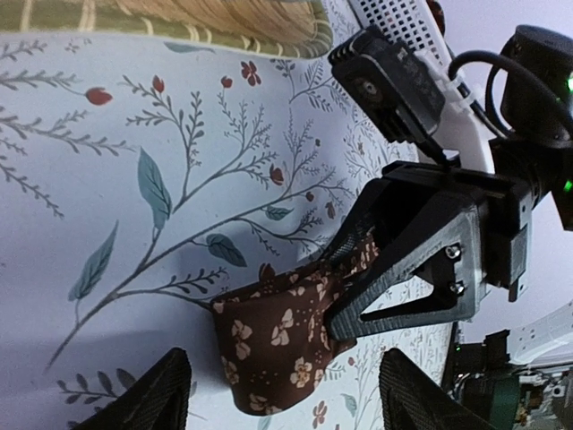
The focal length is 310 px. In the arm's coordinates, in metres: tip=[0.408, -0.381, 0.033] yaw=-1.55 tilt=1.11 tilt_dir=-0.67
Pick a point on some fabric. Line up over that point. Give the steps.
Fabric: at (277, 348)
Where the gripper would land: (284, 365)
Gap right in the picture ≈ -0.003 m
Gap up in the picture ≈ 0.006 m
Picture right, in the arm's axes = (cos(yaw), sin(yaw)) = (cos(-1.55), sin(-1.55)) = (0.021, -1.000)
Picture up, in the arm's axes = (-sin(yaw), cos(yaw)) = (1.000, 0.021)
Move = gap right × picture right + gap up × picture up = -0.003 × (0.021, -1.000) + 0.006 × (1.000, 0.021) = (0.006, 0.003) m
Goal = tip + move = (0.408, -0.381) + (0.006, 0.003) = (0.414, -0.378) m
Distance to move = √(0.006² + 0.003²) = 0.007 m
Lined up already (within 0.02 m)? 0.007 < 0.02, so yes
